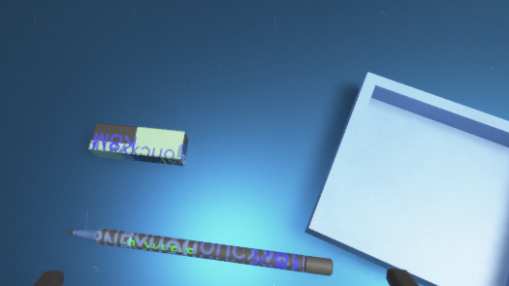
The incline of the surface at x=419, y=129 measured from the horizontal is 0 deg.
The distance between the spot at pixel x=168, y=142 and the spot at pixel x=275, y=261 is 0.087 meters.
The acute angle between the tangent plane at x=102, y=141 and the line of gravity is 90 deg.
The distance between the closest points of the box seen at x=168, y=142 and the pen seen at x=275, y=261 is 0.041 meters.
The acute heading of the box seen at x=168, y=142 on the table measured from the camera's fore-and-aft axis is 85 deg.
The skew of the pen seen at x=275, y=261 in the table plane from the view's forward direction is 85 deg.
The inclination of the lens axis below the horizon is 72 deg.
